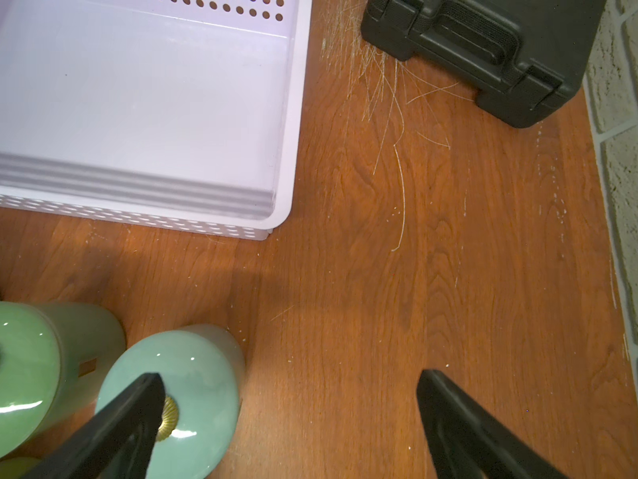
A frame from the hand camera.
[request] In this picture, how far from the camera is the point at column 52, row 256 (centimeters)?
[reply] approx. 21.7 cm
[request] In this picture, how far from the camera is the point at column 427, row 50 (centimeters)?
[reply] approx. 30.3 cm
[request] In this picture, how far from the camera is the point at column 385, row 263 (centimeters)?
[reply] approx. 27.8 cm
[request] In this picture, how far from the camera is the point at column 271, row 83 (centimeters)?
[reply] approx. 29.2 cm
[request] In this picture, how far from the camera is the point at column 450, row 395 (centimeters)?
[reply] approx. 8.8 cm
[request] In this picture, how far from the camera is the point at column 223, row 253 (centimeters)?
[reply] approx. 24.8 cm
